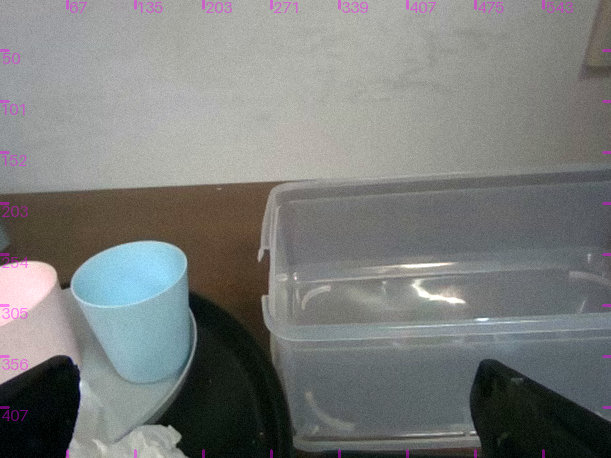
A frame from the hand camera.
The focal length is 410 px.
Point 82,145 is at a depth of 0.603 m.
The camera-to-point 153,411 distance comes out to 0.257 m.
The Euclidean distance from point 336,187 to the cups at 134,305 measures 0.188 m.
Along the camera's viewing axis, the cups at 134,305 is 0.243 m out.
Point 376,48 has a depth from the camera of 0.544 m.
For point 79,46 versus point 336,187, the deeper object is point 79,46.
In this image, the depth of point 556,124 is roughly 0.594 m.
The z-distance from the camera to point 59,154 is 0.610 m.
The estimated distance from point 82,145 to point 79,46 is 0.143 m.
